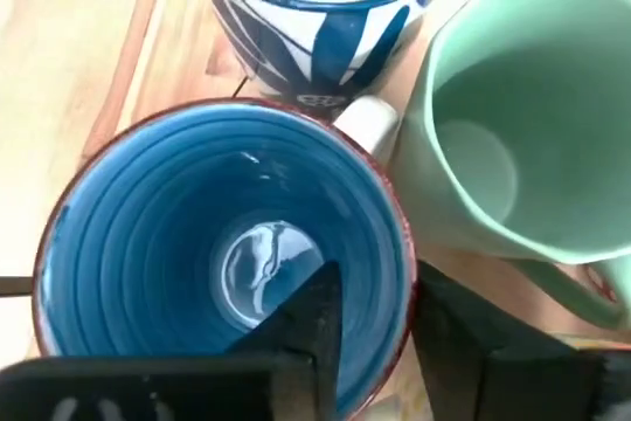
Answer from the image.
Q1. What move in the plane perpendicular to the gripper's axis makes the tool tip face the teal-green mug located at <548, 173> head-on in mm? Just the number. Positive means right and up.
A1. [82, 12]

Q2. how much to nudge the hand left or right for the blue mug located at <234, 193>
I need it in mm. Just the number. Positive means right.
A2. -49

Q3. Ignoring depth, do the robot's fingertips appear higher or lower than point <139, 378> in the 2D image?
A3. higher

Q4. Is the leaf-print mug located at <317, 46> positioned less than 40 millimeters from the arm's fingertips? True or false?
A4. false

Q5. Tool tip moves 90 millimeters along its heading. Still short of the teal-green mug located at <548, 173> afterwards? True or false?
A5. false

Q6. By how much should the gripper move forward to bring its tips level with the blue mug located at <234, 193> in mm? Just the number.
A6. 31

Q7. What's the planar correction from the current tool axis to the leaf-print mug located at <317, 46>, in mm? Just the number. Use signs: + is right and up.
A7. [-19, 62]

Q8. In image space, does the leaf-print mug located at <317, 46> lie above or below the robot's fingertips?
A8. above

